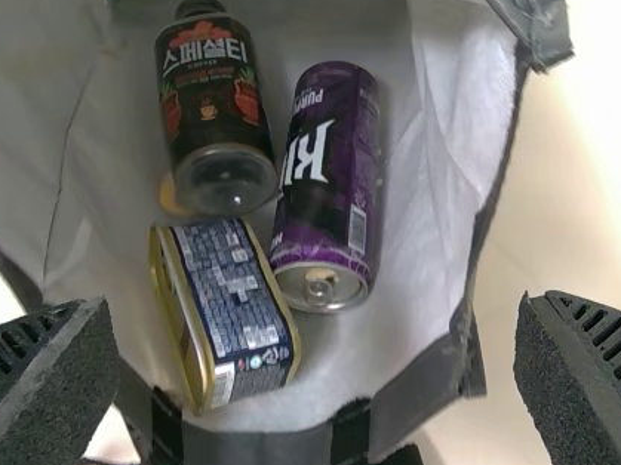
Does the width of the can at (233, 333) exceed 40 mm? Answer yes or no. yes
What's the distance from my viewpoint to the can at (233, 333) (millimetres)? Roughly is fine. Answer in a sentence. Measured from the camera, the can at (233, 333) is 272 mm away.
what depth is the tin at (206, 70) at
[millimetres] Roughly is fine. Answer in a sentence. The tin at (206, 70) has a depth from the camera of 351 mm.
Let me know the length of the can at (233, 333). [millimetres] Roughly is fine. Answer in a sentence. Physically, the can at (233, 333) is about 95 mm in length.
